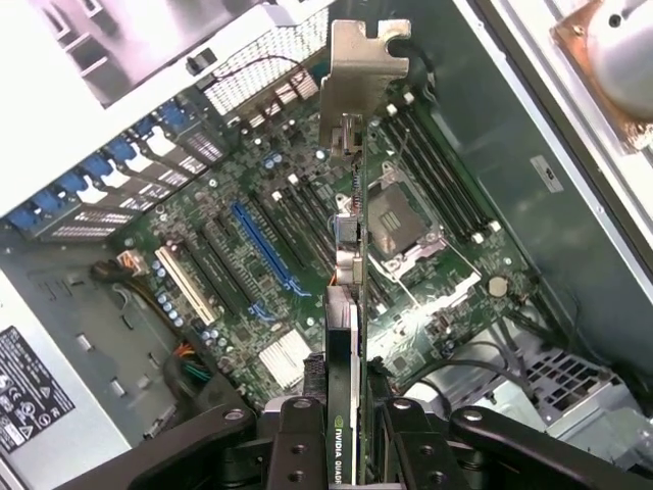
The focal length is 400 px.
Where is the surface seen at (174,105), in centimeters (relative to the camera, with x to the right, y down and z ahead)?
(-10.0, -9.6, 26.6)

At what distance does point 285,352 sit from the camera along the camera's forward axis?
1.265 feet

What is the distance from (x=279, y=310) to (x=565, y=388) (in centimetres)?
26.7

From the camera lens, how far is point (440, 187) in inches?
15.44

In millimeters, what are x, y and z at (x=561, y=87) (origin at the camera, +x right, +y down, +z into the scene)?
(249, -172, 420)

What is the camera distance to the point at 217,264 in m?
0.388

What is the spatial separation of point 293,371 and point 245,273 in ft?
0.345

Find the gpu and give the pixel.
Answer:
(347, 285)

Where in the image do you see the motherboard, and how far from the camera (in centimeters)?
(255,337), 39.2 centimeters

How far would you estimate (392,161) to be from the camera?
0.392 meters

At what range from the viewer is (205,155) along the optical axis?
350mm

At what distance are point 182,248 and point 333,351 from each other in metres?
0.288

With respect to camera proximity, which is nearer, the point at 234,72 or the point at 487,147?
the point at 234,72

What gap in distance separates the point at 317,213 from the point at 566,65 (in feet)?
1.010

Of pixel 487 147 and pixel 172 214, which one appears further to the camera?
pixel 172 214

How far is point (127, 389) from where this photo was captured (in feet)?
0.916

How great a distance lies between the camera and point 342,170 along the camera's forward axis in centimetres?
39.0

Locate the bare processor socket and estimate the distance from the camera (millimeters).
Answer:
[401, 218], 392 millimeters

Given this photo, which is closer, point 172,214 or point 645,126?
point 172,214

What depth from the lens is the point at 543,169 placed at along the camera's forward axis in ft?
0.911
